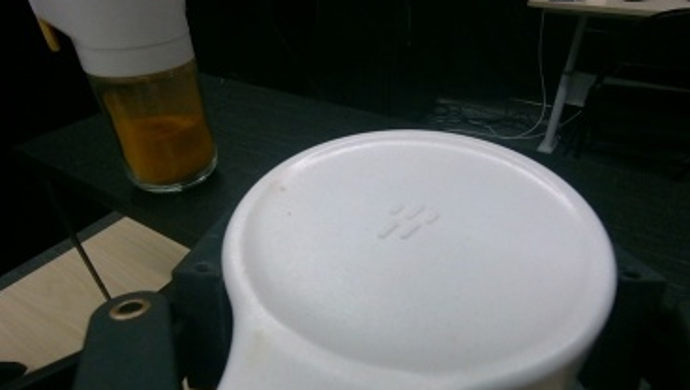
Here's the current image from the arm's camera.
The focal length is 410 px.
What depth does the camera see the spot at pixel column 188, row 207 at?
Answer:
~25cm
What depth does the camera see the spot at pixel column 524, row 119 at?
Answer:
~233cm
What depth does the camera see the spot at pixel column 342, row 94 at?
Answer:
~188cm
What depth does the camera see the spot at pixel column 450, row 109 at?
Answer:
~247cm
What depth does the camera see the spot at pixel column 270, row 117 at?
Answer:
~36cm
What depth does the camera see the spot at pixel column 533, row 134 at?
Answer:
~219cm
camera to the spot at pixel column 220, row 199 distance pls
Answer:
~26cm
